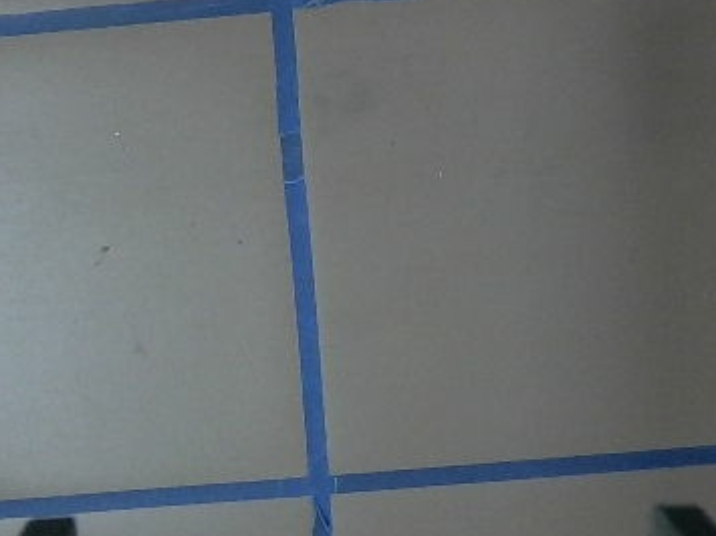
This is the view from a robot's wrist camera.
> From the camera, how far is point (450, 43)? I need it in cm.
42.8
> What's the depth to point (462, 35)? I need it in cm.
42.7
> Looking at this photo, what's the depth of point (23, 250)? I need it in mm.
440
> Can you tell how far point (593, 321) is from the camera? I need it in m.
0.465
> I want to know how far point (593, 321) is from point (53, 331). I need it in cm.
26.3
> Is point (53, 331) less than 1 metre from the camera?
yes
